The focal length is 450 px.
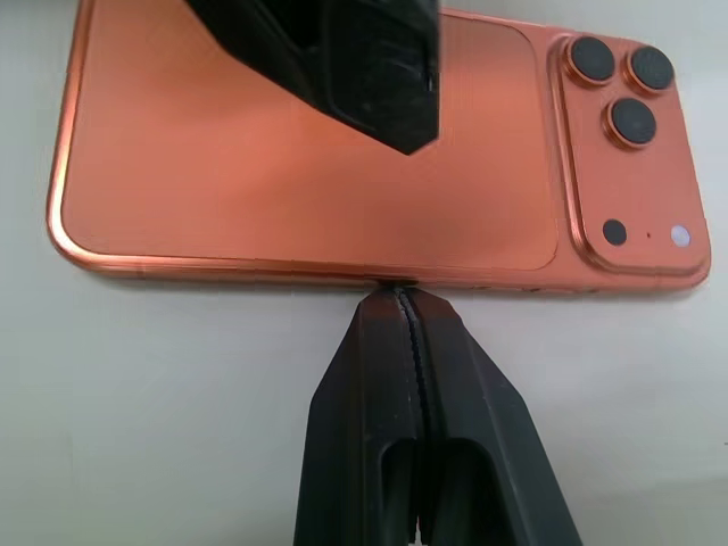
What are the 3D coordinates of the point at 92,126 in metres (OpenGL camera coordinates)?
(-0.052, 0.029, -0.087)

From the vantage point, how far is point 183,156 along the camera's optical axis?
0.089 meters

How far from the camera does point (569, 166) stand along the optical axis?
0.353 feet

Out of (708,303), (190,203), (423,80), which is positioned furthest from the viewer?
(708,303)

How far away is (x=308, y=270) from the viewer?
0.291 feet

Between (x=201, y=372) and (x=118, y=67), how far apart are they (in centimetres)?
6.4

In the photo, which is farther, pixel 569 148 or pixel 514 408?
pixel 569 148

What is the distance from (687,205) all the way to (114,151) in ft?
0.436

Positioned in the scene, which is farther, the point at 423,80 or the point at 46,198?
the point at 46,198

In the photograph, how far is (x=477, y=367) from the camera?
6.6cm

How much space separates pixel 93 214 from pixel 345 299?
0.051 meters

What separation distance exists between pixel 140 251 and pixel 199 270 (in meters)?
0.011

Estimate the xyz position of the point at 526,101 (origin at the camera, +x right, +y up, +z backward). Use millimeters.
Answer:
(42, 43, -111)

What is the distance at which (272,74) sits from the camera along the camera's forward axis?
0.199ft

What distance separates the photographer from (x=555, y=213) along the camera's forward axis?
10.4cm

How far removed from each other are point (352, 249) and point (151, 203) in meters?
0.040

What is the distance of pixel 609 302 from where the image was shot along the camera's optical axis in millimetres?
111

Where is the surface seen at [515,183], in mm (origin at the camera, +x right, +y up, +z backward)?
(36, 21, -104)

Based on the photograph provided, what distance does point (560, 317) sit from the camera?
0.107 meters

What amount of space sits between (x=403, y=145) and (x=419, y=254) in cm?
2.9

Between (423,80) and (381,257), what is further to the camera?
(381,257)

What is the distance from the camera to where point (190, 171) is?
0.088m

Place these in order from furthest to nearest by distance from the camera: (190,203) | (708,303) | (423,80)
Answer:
(708,303) > (190,203) > (423,80)
